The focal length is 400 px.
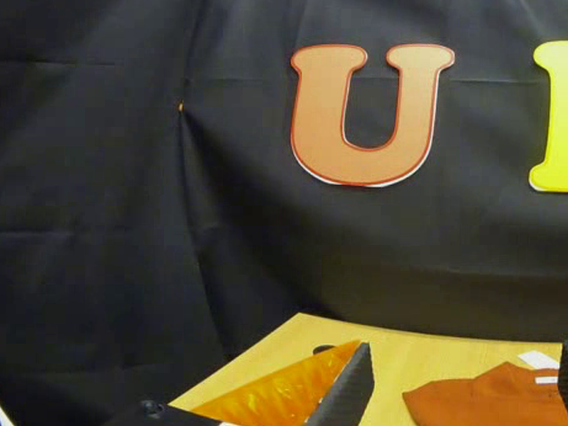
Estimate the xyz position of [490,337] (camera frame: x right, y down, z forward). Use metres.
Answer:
(0.369, 0.284, 0.645)

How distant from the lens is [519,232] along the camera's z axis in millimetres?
577

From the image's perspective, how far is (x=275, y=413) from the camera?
0.099 metres

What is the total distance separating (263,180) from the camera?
83.3 cm

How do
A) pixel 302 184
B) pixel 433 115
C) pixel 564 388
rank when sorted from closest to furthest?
pixel 564 388, pixel 433 115, pixel 302 184

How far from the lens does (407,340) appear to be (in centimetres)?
71.9

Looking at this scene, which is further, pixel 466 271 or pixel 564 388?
pixel 466 271

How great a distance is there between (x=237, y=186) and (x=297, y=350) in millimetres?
406

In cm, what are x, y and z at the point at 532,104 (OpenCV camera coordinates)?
(39.9, -21.0, 53.1)

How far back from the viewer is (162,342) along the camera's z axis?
2.994 ft

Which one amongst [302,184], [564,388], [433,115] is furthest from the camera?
[302,184]

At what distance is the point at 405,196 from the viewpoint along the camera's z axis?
2.222 ft

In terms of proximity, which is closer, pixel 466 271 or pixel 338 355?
pixel 338 355

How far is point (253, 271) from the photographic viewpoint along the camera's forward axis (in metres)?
0.915

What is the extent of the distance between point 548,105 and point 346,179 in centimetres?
39.8

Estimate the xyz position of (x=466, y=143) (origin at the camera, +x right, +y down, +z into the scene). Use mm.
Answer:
(304, -136, 604)

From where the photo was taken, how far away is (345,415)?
11.1 centimetres

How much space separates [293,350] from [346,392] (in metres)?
0.722

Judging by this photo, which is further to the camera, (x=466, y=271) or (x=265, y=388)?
(x=466, y=271)

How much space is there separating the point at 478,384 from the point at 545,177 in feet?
1.363

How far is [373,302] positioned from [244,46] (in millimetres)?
680

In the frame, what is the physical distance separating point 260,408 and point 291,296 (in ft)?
2.635

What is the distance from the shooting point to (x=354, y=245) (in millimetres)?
751
